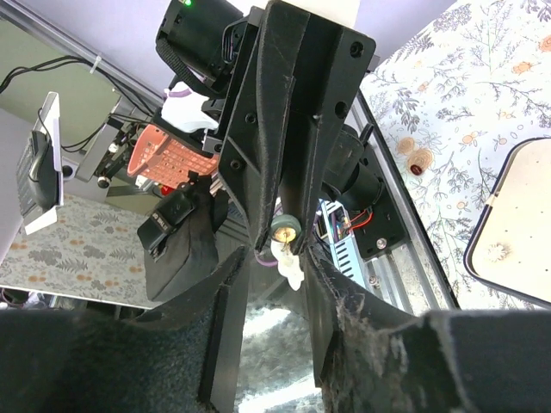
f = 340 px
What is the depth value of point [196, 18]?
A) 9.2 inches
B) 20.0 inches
A
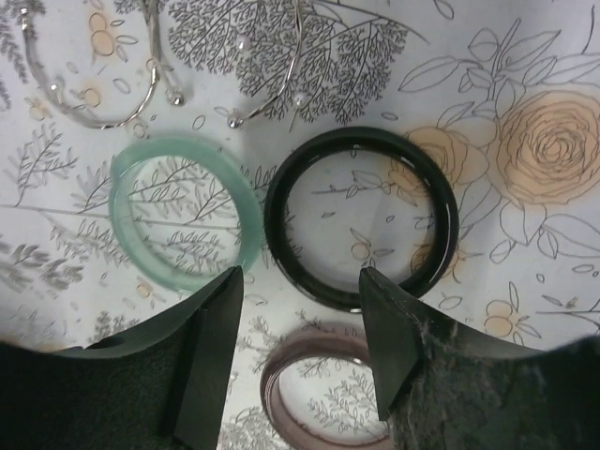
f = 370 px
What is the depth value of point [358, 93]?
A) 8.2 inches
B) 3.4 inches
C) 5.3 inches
C
